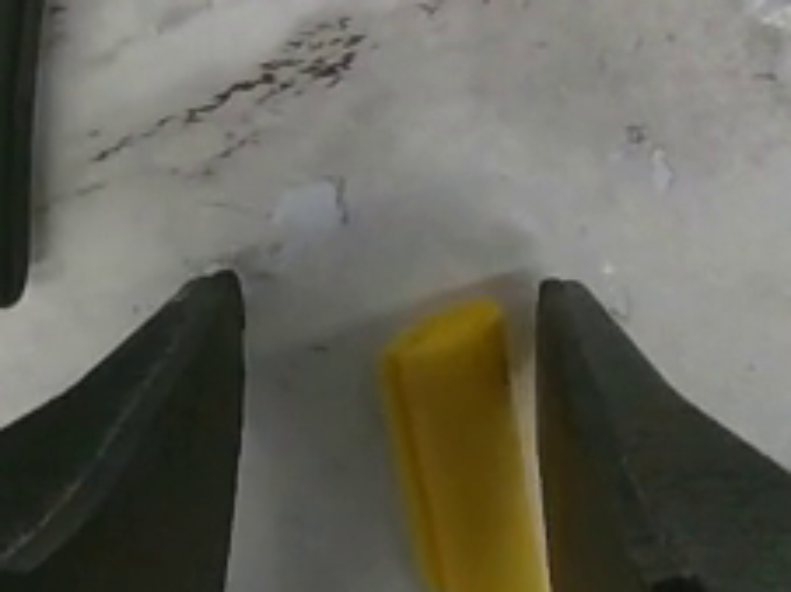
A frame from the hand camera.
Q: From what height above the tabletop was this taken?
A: approximately 14.3 cm
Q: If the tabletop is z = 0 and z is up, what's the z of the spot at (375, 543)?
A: approximately 0.0 cm
